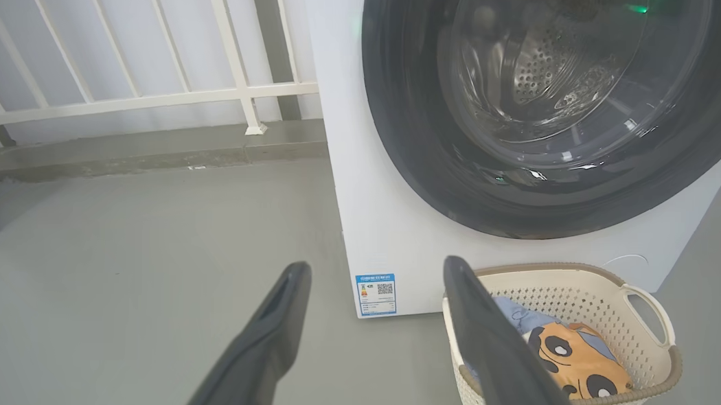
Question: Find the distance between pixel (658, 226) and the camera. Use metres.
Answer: 0.501

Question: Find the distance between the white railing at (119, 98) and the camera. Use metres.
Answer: 1.168

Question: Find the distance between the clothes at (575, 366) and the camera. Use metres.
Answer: 0.430

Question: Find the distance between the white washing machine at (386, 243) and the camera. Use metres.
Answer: 0.511

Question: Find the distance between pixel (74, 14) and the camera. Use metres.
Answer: 1.027

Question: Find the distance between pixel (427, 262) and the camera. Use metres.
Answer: 0.533

